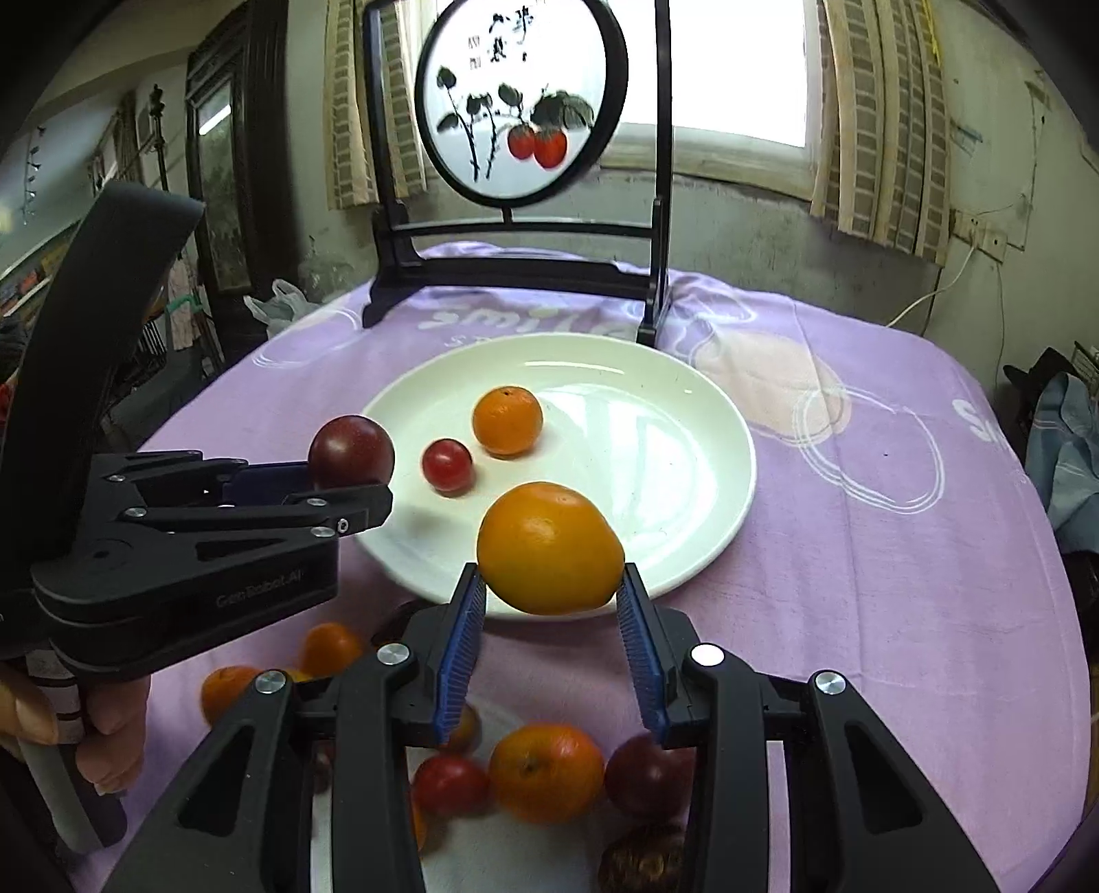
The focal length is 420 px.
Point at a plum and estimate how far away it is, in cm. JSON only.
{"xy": [350, 450], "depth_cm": 15.4}
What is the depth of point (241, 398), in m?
0.352
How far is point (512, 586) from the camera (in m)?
0.106
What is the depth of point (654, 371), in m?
0.312
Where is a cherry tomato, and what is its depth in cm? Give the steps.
Position in the image: (447, 466)
Endpoints: (441, 439), (453, 497)
Size in the image = sqrt((453 - 441)^2 + (497 - 439)^2) = 59 px
Physical size: about 3.5 cm
Distance from the camera = focal length * physical size / size in the image = 420 * 3.5 / 59 = 24.9 cm
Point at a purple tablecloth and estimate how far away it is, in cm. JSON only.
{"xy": [858, 549], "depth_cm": 20.6}
